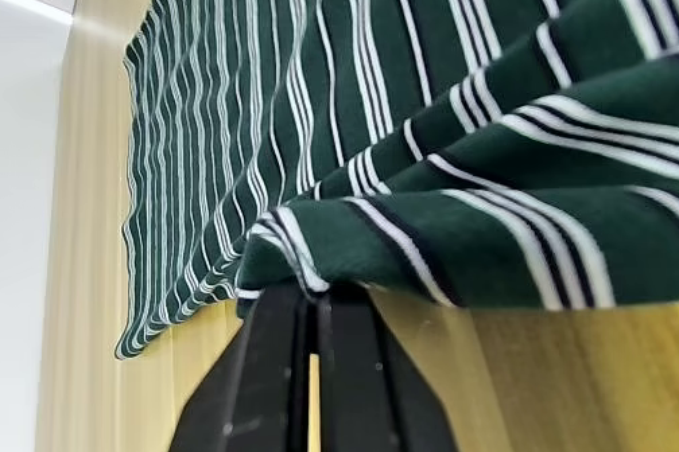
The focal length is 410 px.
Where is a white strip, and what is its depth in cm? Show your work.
Location: (368, 209)
Opposite edges: (361, 199), (453, 304)
Apparent size = sqrt((453 - 361)^2 + (304 - 199)^2) = 140 px
Actual size ≈ 3.0 cm
Depth = focal length * actual size / apparent size = 410 * 3.0 / 140 = 8.8 cm
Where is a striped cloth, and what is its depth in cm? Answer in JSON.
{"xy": [449, 94], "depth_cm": 10.1}
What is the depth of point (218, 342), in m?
0.214
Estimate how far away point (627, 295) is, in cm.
6.9
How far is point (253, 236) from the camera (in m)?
0.098
